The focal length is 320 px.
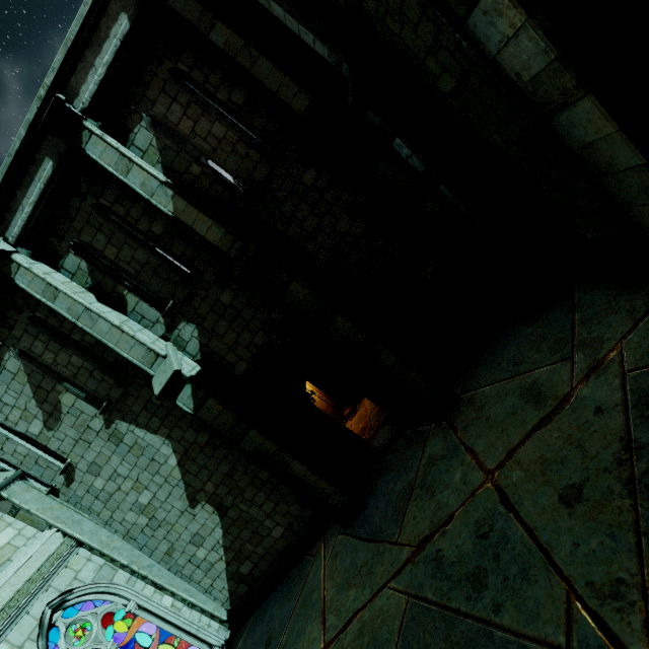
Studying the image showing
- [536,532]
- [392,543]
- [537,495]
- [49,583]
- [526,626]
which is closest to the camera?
[526,626]

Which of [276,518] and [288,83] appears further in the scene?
[276,518]

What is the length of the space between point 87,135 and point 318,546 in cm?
1033

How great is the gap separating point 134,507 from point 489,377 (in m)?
9.36

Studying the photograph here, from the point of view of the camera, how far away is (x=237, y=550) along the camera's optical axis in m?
8.59

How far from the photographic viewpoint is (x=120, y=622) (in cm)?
790

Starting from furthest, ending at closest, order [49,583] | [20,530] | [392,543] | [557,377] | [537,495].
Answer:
[20,530] → [49,583] → [392,543] → [557,377] → [537,495]

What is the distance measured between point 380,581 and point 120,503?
7043 mm

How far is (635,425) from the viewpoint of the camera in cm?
377

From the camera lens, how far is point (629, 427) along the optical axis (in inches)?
150

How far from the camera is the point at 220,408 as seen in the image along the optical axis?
282 inches

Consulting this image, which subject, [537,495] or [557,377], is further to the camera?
[557,377]

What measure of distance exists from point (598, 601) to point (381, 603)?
3318mm

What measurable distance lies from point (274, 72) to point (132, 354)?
655 centimetres

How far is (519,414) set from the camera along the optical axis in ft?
17.3

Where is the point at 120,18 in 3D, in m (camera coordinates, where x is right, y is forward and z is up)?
(-3.92, 6.22, 5.86)

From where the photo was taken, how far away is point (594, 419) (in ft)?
13.8

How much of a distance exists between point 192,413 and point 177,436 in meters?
1.46

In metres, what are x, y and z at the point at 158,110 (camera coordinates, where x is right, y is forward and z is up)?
(-3.44, 6.74, 4.45)

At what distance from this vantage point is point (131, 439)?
8.24 metres

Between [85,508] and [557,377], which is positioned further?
[85,508]

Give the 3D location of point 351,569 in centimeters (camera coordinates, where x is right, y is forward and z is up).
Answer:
(53, 640, -483)

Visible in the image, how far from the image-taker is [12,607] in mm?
6582
